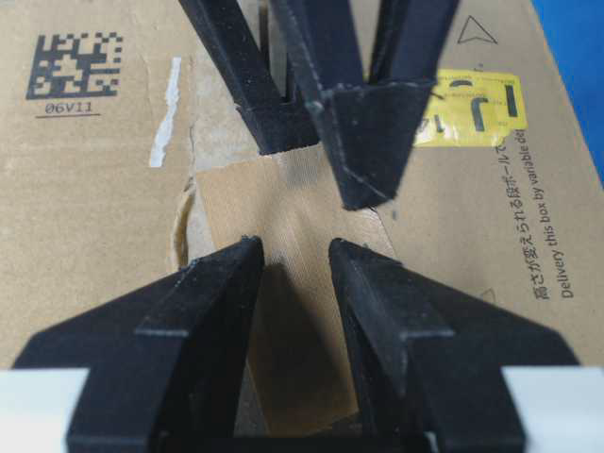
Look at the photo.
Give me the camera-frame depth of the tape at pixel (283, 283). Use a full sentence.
Looking through the camera, the tape at pixel (283, 283) is about 16.8cm away.
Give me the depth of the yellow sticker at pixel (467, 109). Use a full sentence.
Looking through the camera, the yellow sticker at pixel (467, 109) is about 20.4cm away.
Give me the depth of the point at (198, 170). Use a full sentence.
Looking through the camera, the point at (198, 170) is about 18.7cm away.
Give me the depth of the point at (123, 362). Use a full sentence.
Looking through the camera, the point at (123, 362) is about 9.0cm away.
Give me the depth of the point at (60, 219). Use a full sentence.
Looking through the camera, the point at (60, 219) is about 18.3cm away.
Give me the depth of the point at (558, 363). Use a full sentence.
Looking through the camera, the point at (558, 363) is about 8.6cm away.
